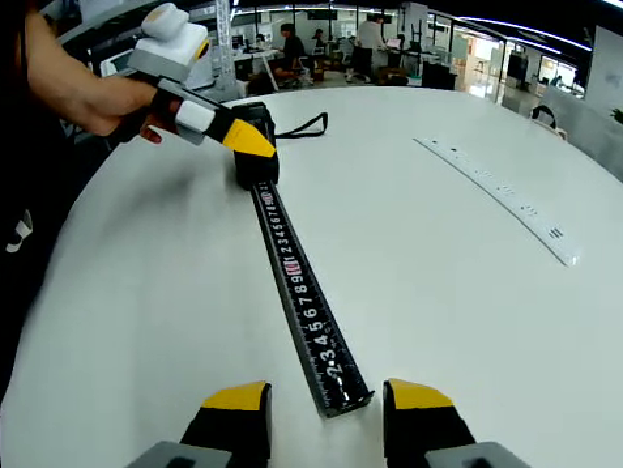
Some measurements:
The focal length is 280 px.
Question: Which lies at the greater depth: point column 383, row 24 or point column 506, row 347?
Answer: point column 383, row 24

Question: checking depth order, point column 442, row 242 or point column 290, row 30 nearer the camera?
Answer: point column 442, row 242

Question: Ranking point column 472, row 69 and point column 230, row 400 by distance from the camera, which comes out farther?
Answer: point column 472, row 69

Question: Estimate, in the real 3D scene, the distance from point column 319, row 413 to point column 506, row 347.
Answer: approximately 0.127m

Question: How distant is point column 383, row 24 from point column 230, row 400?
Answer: approximately 6.315m

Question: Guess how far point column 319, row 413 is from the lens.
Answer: approximately 0.122m

